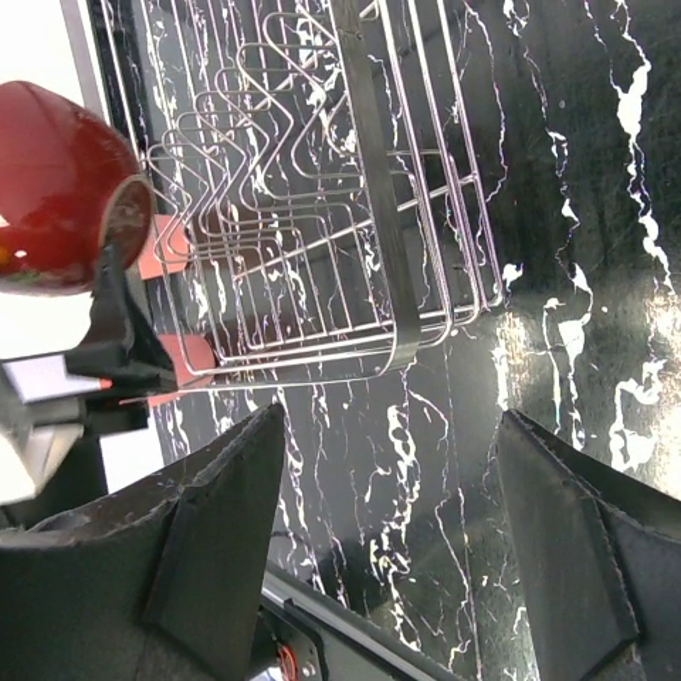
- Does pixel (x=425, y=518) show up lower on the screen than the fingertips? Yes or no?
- Yes.
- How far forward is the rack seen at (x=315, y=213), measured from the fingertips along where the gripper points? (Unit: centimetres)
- 26.6 centimetres ahead.
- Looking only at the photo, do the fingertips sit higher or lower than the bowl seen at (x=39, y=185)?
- In the photo, the fingertips appear lower than the bowl seen at (x=39, y=185).
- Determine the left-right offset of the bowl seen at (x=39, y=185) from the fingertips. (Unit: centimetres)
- That's 16.3 centimetres to the left.
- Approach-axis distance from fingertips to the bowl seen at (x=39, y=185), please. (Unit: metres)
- About 0.143 metres, forward only.
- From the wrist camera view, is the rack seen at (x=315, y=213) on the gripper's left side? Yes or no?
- Yes.
